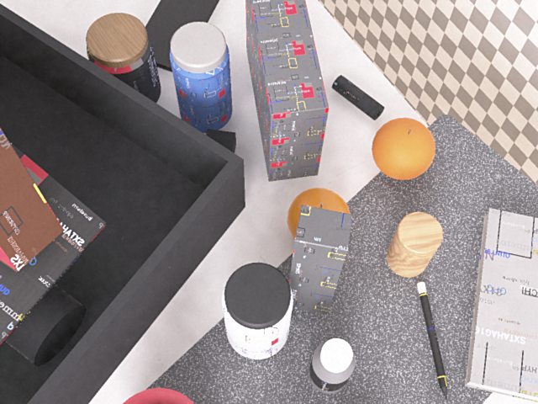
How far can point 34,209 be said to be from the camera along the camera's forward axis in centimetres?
62.4

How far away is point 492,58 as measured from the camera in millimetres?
1167

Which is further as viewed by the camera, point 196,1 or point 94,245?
point 196,1

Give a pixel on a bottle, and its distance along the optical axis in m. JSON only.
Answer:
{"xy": [331, 365], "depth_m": 0.697}

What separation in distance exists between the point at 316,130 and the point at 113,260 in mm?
274

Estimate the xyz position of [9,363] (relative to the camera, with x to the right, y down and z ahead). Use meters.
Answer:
(-0.279, 0.173, 0.784)

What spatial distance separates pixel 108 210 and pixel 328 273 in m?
0.303

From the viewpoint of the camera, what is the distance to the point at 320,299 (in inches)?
30.17

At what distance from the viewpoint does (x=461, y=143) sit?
0.907m

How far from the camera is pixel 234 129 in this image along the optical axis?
91.3 cm

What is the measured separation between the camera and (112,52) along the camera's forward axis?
2.676 feet

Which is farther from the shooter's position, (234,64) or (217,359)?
(234,64)

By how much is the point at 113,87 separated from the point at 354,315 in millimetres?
365

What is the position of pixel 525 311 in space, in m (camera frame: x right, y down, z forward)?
(0.280, 0.120, 0.796)

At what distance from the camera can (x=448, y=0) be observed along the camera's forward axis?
3.890 feet

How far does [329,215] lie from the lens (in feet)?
2.112

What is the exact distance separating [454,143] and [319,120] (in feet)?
0.738

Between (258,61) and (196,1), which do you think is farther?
(196,1)
